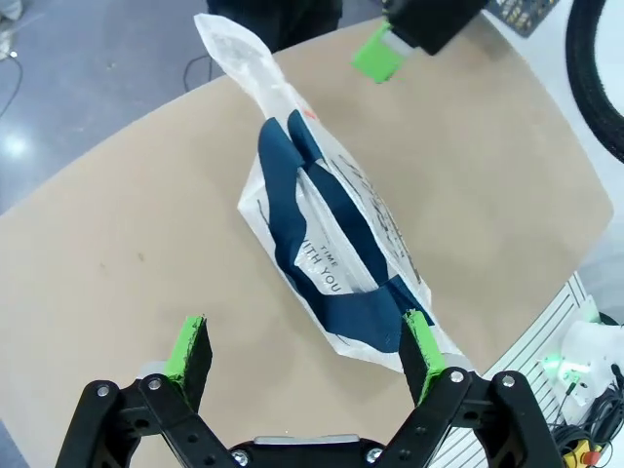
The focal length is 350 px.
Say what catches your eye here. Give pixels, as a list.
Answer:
- bag [367,210]

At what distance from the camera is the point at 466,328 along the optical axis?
472 millimetres

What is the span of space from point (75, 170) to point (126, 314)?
0.761 ft

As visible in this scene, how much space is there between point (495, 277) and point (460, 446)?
361 mm

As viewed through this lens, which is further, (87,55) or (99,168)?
(87,55)

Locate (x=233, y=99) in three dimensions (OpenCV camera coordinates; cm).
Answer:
(-11.7, -20.8, 49.5)

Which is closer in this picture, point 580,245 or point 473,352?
point 473,352

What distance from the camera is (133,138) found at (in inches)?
18.20

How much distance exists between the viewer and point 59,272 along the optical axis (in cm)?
40.9

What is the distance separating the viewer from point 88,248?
42.2 centimetres

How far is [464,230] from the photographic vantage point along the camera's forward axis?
501 mm

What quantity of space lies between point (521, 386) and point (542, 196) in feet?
1.91

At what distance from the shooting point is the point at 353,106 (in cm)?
51.8

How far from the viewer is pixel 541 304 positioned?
49.7cm

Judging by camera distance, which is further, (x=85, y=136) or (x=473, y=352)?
(x=85, y=136)

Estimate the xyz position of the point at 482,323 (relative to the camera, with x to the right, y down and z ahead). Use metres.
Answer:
(0.255, 0.127, 0.477)

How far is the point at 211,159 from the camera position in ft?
1.55

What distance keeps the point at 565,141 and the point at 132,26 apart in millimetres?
1968
